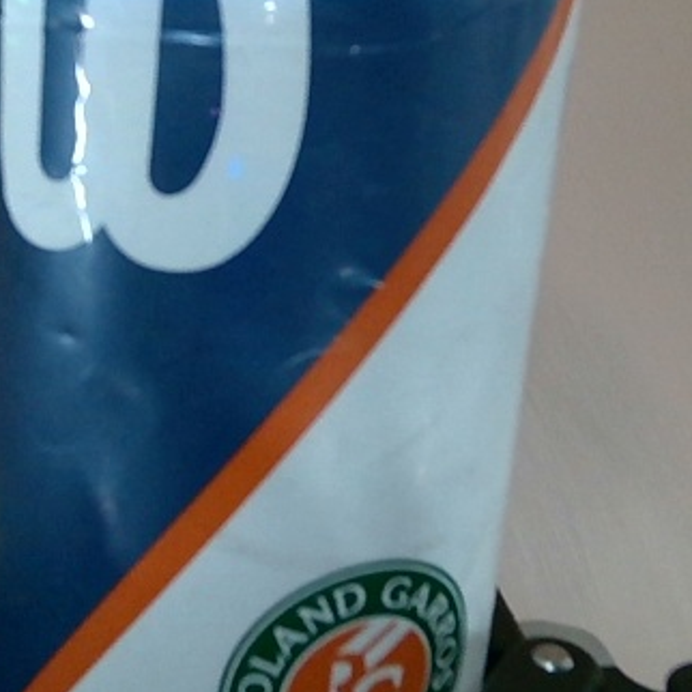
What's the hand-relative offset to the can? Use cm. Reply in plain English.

You'd move 0.8 centimeters to the right, 6.8 centimeters up and 7.2 centimeters back.

